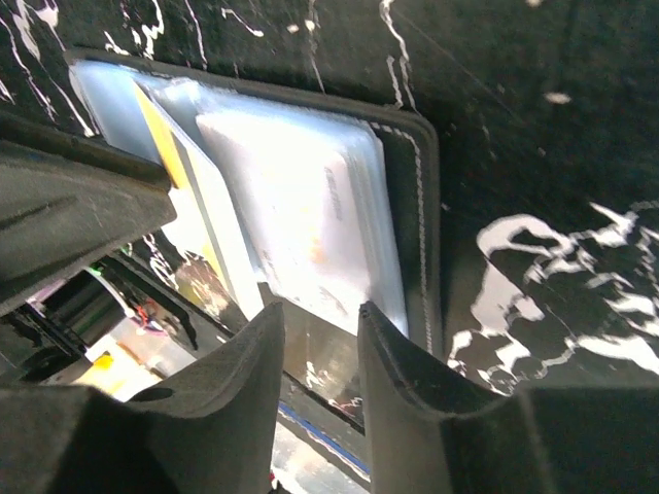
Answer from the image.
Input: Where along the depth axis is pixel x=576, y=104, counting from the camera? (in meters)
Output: 0.077 m, roughly.
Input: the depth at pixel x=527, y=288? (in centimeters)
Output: It's 11.4 cm away.
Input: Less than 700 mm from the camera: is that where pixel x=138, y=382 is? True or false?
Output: false
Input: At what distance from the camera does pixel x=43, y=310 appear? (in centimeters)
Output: That's 38.0 cm.
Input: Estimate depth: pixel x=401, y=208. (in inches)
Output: Roughly 4.6 in from the viewpoint.
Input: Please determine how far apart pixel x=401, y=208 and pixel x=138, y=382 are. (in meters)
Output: Looks like 0.898 m.
